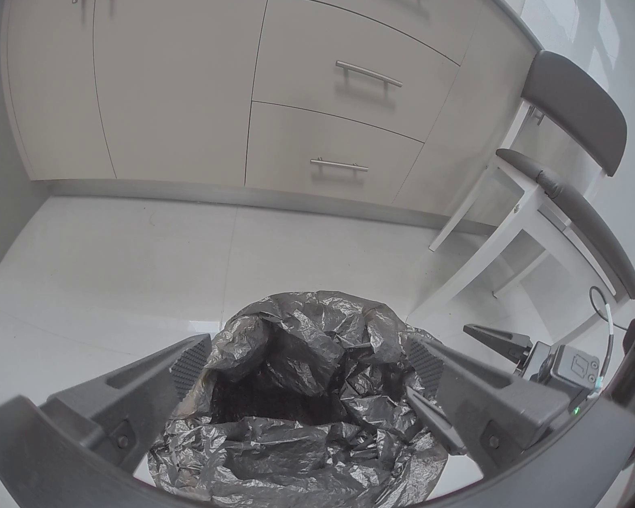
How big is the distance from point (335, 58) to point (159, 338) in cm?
65.2

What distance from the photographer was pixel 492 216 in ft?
2.59

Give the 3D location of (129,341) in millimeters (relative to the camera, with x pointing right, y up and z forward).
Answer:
(-360, -178, 301)

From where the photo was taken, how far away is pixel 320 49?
0.969ft

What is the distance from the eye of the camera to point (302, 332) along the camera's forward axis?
15.3cm

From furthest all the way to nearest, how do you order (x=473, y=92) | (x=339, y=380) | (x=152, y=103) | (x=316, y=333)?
(x=473, y=92) → (x=152, y=103) → (x=339, y=380) → (x=316, y=333)

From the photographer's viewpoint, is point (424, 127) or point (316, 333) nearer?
point (316, 333)

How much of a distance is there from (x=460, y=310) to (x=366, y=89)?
2.237ft

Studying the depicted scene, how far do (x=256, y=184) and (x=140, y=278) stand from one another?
0.37 meters

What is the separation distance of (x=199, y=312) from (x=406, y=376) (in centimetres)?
38.9

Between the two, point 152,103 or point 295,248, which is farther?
point 295,248

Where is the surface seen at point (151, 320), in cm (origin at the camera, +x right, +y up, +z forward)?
(-33.3, -14.1, 34.4)

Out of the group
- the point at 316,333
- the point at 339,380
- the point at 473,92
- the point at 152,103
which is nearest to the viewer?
the point at 316,333

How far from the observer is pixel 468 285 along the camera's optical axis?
68.5cm

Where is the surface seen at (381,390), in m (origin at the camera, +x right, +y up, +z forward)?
(0.063, -0.135, 0.184)

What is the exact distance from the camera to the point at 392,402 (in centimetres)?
17.0

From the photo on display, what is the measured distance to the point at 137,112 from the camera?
0.996 ft

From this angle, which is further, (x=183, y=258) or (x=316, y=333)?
(x=183, y=258)

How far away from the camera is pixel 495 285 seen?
739mm

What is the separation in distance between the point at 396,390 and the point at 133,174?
2.292 ft

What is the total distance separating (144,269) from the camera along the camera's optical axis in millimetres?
403

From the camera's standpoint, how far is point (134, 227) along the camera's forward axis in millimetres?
461

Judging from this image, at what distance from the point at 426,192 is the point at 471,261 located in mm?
365
